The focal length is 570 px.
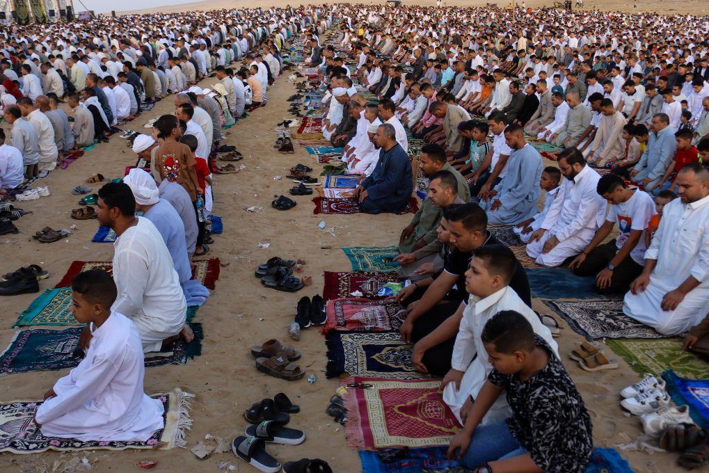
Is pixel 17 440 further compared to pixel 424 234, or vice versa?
pixel 424 234

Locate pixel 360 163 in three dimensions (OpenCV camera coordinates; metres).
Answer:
(0.10, -1.15, 8.99)

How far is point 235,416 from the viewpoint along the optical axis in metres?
3.72

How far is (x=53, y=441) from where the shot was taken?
3297 mm

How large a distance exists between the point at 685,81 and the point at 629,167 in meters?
5.88

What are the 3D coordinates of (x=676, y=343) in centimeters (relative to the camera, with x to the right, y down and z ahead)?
(257, 85, 453)

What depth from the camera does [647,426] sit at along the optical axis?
138 inches

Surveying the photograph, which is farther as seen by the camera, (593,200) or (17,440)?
(593,200)

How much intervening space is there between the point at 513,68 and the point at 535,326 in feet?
61.9

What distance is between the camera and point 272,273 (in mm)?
5719

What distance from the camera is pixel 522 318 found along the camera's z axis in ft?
8.74

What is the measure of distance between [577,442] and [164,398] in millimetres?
2524

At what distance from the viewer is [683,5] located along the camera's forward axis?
163 feet

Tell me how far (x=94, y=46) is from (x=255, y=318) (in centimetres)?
1772

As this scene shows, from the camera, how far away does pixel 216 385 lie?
402cm

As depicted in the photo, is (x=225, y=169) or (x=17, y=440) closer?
(x=17, y=440)

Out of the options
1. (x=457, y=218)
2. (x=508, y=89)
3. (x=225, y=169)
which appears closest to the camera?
(x=457, y=218)

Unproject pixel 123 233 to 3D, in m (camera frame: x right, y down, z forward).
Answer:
(-1.62, -0.02, 3.98)

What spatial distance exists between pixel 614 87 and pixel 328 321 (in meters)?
12.1

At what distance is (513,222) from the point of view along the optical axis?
7.25m

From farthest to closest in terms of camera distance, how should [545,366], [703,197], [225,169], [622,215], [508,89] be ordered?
[508,89], [225,169], [622,215], [703,197], [545,366]

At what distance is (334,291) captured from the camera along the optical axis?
540cm

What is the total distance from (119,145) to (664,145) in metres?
9.42
